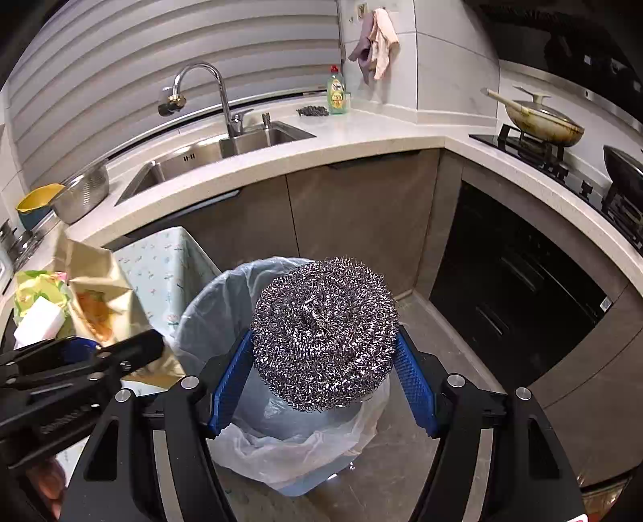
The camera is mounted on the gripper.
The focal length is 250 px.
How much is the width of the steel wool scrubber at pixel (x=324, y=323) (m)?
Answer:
0.067
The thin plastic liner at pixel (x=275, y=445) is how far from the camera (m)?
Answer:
0.171
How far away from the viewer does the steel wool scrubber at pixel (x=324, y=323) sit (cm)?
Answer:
10.8
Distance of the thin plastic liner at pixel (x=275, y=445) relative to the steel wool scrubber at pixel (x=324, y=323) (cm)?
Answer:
14.5
